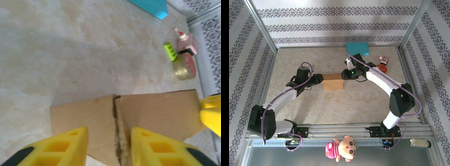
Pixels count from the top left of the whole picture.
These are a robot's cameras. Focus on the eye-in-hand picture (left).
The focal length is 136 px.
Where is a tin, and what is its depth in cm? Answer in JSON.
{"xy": [184, 66], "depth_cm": 46.0}
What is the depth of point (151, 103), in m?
0.118
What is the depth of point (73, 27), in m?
0.263
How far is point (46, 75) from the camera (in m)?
0.215
